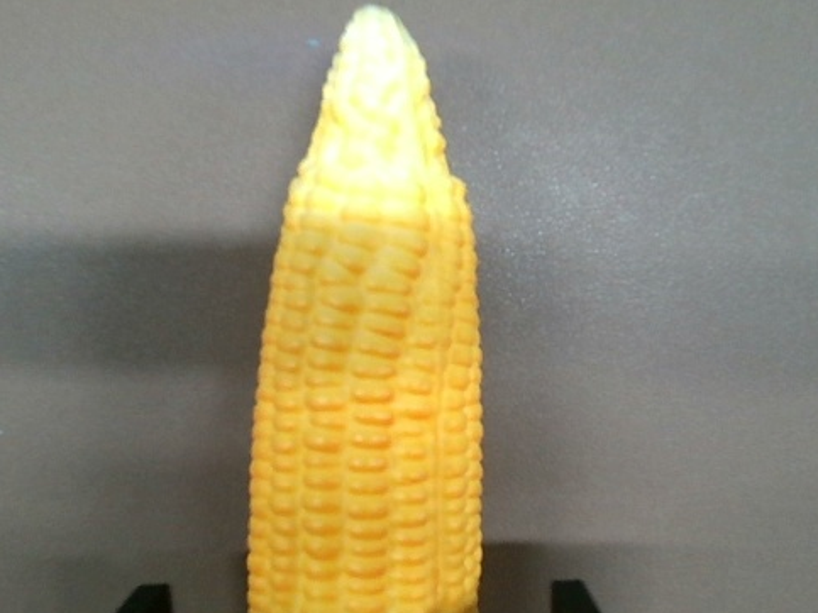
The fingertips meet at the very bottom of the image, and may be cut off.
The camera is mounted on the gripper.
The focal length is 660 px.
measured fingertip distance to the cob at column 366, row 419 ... 65mm.
